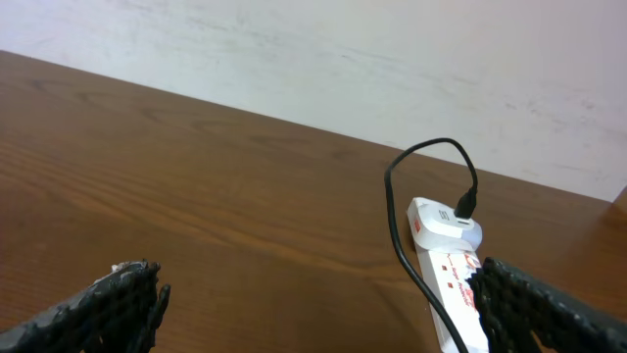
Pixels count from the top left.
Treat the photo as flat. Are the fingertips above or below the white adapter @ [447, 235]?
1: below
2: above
1
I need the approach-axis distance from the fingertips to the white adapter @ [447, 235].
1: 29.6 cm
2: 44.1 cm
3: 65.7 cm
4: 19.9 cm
4
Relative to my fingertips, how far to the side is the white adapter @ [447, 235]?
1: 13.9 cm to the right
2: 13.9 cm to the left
1
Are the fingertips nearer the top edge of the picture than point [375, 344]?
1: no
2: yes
2
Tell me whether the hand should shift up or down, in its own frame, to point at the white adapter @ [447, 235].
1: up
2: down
2
